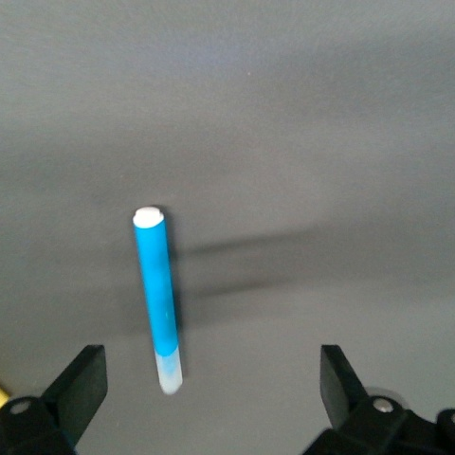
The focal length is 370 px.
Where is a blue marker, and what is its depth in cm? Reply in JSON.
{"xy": [148, 220], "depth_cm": 18.8}
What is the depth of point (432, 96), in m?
0.17
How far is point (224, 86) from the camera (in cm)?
16.6
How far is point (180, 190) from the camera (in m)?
0.19
